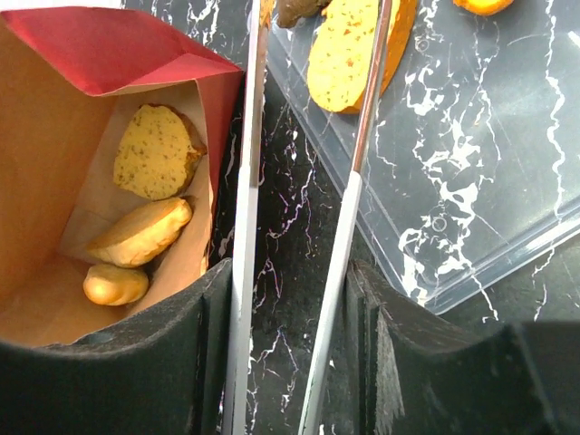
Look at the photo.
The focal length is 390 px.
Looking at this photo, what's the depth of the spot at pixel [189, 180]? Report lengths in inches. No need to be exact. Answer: 19
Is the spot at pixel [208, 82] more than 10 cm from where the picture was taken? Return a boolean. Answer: True
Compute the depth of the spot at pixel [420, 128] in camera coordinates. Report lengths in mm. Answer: 310
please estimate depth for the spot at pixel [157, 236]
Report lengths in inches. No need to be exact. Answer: 17
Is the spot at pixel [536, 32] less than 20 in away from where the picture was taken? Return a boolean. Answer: True
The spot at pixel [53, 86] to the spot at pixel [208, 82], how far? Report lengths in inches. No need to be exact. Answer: 6
